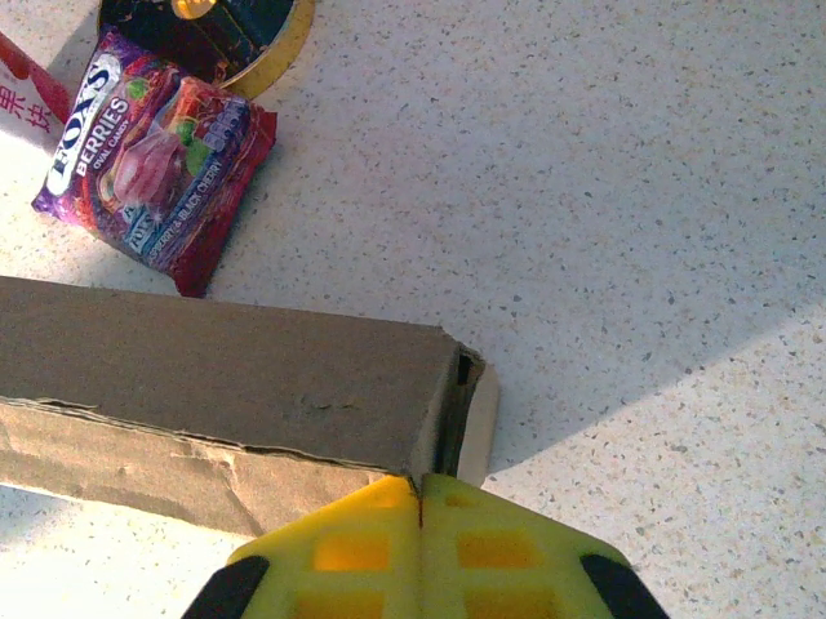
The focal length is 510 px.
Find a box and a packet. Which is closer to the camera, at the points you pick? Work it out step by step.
Box: pixel (230, 418), depth: about 9.5 cm
Packet: pixel (159, 154), depth: about 29.0 cm
Depths: 9.5 < 29.0
Closer to the camera: box
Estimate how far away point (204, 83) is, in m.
0.301
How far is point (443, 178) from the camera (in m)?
0.296
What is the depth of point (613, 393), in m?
0.256
